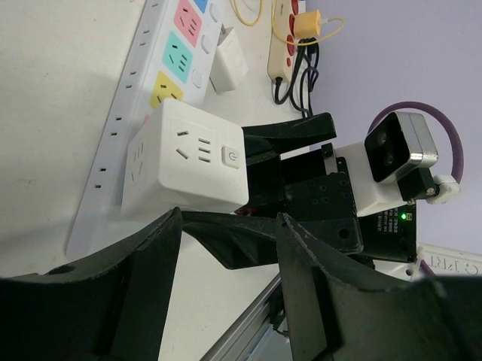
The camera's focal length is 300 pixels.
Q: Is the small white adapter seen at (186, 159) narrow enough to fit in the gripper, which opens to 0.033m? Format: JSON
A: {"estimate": false}
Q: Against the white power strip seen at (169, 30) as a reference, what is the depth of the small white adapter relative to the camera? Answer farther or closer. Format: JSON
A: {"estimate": "closer"}
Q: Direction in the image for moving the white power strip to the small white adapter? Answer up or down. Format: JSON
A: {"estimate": "down"}
